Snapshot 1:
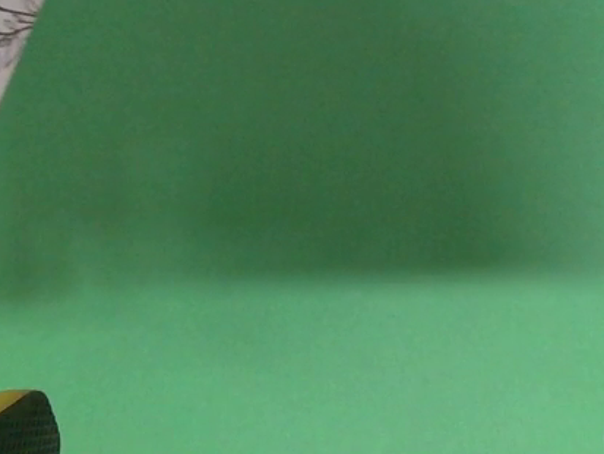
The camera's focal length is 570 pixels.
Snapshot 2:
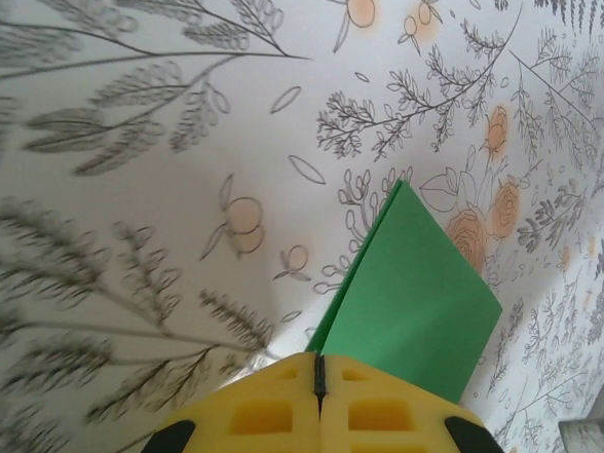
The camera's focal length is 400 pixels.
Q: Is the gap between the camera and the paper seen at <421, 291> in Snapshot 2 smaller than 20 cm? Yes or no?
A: yes
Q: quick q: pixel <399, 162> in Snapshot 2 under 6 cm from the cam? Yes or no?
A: no
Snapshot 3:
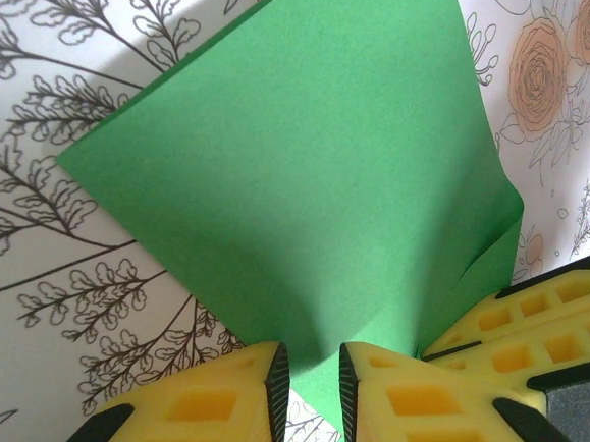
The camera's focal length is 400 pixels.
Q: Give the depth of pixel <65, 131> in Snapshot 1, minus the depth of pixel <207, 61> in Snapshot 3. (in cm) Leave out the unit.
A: 4.8
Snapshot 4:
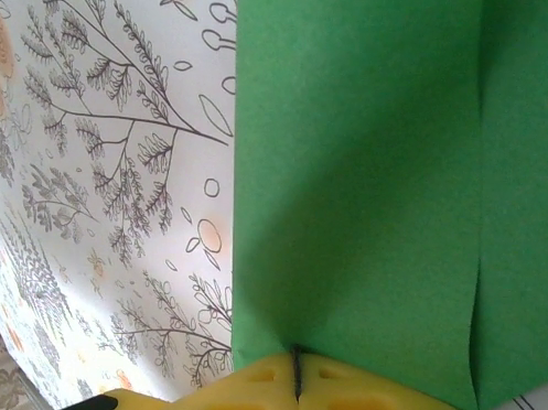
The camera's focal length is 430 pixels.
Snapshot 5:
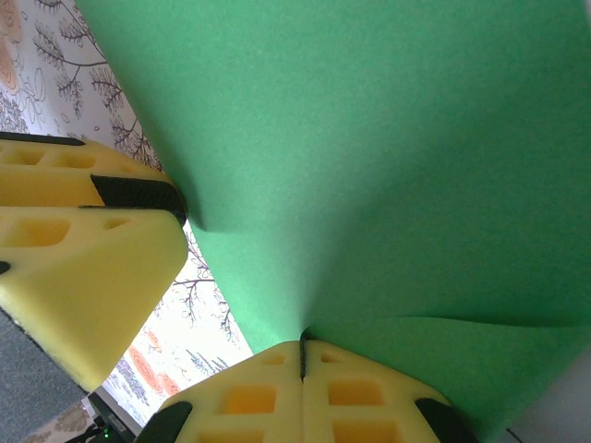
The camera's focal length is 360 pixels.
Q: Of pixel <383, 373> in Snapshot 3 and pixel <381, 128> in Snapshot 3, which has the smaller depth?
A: pixel <383, 373> in Snapshot 3
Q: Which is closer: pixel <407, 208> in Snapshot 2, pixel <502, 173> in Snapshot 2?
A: pixel <407, 208> in Snapshot 2
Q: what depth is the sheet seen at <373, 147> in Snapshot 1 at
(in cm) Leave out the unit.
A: 11.9
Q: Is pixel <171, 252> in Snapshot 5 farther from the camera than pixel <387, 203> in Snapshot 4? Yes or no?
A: yes
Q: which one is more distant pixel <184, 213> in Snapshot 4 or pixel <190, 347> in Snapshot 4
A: pixel <190, 347> in Snapshot 4
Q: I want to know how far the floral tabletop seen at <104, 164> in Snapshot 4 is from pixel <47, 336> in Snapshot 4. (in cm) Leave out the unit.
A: 26.0
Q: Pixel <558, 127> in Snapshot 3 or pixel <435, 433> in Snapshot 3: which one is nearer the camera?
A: pixel <435, 433> in Snapshot 3
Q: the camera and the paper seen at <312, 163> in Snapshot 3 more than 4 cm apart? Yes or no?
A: yes
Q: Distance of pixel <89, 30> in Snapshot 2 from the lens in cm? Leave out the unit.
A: 6.9
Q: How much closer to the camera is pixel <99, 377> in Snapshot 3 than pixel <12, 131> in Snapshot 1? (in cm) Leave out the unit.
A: 4.5
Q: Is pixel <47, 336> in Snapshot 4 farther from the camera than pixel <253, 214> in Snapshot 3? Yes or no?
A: yes
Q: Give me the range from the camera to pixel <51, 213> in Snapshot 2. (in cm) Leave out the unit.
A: 6.9
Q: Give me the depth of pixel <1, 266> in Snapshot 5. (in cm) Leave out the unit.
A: 6.2
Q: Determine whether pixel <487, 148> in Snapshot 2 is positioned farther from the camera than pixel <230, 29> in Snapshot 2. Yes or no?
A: yes
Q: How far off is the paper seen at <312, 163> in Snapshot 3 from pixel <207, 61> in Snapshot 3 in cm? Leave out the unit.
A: 3.0
